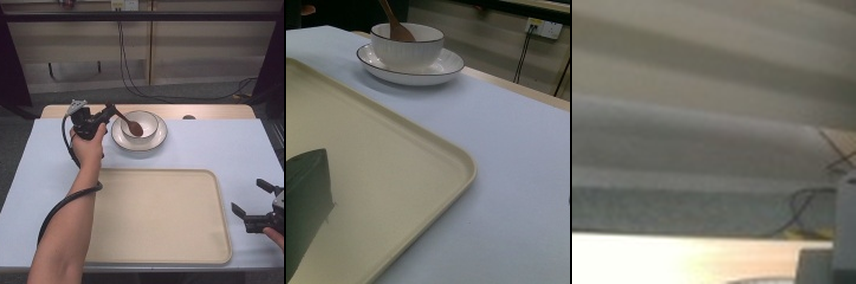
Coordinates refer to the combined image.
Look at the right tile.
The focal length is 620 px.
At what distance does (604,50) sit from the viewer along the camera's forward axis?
1411 millimetres

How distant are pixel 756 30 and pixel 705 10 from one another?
141 millimetres

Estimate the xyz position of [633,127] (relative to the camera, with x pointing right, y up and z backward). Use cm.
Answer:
(-22.1, 3.9, -191.1)

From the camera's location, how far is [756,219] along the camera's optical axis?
5.746 feet

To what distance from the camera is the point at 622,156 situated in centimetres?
175.2

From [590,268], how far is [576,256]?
1.0cm

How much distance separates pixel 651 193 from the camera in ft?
5.525

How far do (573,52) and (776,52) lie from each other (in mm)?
475

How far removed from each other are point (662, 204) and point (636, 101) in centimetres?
29.2

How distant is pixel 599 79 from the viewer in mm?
1446

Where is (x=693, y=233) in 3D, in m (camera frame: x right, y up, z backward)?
(-0.044, -0.229, -1.586)

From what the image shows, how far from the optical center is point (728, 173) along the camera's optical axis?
6.171 feet

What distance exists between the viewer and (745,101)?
1616mm

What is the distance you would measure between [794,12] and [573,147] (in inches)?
26.16

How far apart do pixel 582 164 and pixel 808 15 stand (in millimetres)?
675

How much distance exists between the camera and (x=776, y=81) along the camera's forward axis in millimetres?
1619

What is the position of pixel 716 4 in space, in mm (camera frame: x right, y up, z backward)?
(13, 305, -1437)

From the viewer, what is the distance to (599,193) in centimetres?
160.5
